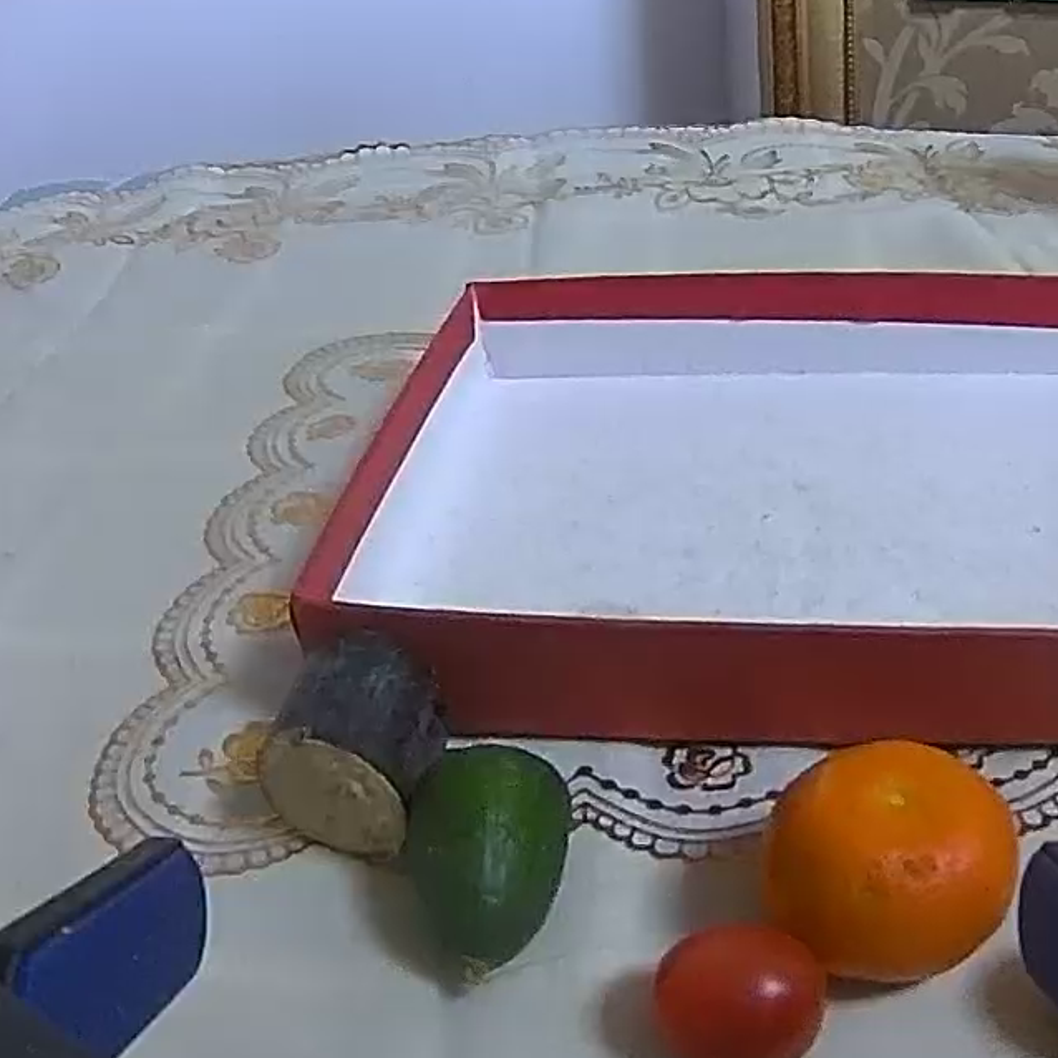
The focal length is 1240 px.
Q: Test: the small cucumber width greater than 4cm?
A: no
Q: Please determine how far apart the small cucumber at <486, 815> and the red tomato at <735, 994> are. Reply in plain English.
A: approx 5.3cm
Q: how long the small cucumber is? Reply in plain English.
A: Roughly 3.9cm.
